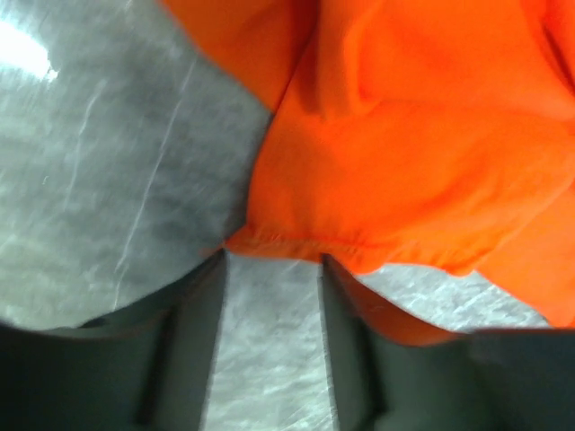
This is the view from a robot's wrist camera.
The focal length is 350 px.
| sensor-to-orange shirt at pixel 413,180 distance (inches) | 5.9 |
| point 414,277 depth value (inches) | 8.4 |
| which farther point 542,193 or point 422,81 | point 542,193 |
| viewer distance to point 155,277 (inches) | 5.7 |
